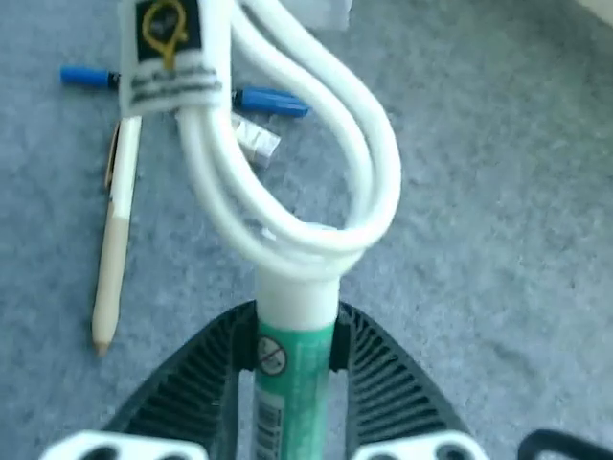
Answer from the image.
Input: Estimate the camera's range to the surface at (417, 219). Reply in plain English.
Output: Measured from the camera, the surface at (417, 219) is 11 inches away.
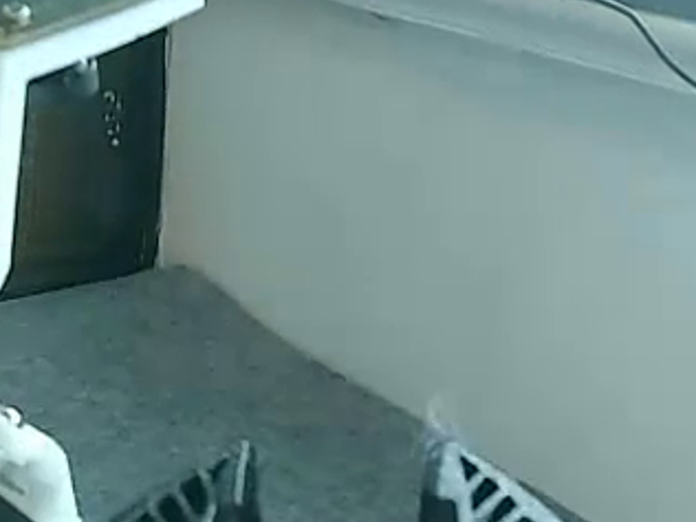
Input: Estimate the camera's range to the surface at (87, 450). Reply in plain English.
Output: Measured from the camera, the surface at (87, 450) is 22 inches away.
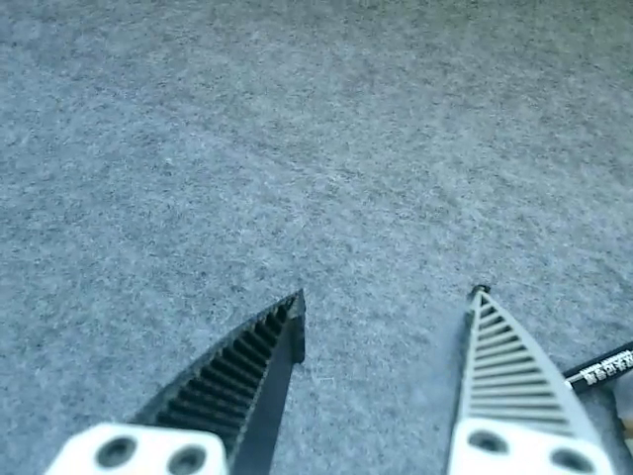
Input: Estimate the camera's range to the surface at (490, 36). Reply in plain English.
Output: Measured from the camera, the surface at (490, 36) is 12 inches away.
